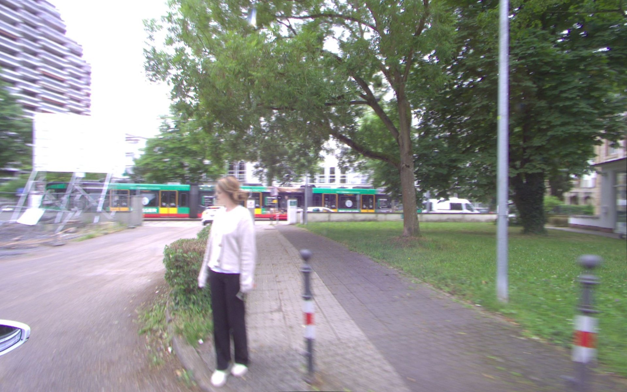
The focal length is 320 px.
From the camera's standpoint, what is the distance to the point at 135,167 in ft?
146

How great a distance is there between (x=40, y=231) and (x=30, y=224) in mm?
533

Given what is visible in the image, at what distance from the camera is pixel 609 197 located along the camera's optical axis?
697 inches

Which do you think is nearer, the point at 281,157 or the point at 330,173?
the point at 281,157

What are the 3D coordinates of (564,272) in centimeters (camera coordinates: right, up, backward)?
(487, -131, -623)

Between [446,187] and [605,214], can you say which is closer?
[446,187]

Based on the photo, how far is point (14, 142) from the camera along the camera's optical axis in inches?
928

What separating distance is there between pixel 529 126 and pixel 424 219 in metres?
12.4

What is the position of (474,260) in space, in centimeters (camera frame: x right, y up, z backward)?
(367, -129, -733)

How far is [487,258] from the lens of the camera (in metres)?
7.69

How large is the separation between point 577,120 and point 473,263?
861cm

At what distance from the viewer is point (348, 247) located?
31.9ft

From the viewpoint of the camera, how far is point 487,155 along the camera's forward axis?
13250mm

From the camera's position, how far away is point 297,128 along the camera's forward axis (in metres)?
7.77

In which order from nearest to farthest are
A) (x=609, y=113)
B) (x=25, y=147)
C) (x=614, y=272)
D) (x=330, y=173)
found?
(x=614, y=272) → (x=609, y=113) → (x=25, y=147) → (x=330, y=173)

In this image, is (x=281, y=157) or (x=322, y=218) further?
(x=322, y=218)

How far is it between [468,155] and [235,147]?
11.2 m

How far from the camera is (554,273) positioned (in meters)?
6.08

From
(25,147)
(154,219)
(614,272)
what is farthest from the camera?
(154,219)

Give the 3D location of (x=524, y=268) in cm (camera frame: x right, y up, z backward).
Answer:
(420, -128, -639)

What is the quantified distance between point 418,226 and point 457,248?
1.55 m

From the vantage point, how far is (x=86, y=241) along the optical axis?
44.1 ft

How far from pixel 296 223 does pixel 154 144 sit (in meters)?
23.4
